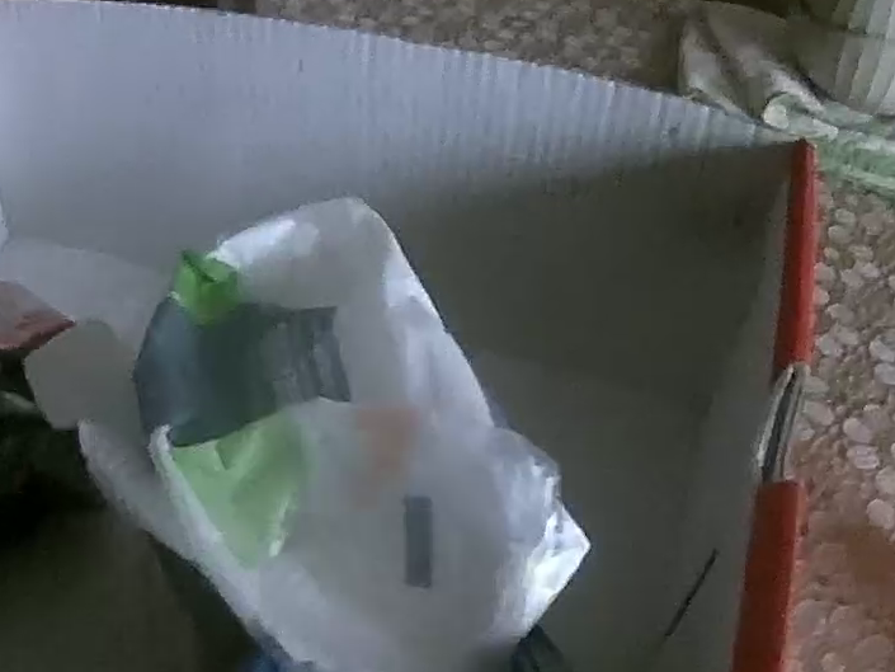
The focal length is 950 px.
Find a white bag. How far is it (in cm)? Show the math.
Location: (339, 470)
Endpoints: (209, 580), (488, 405)
Span in the image = √((488 - 209)² + (580 - 405)²) = 329 px
Actual span ≈ 4.8 cm
Depth = focal length · actual span / span in the image = 950 · 4.8 / 329 = 13.9 cm
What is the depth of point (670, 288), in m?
0.268
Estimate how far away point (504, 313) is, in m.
0.299
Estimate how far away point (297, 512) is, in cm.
13.2
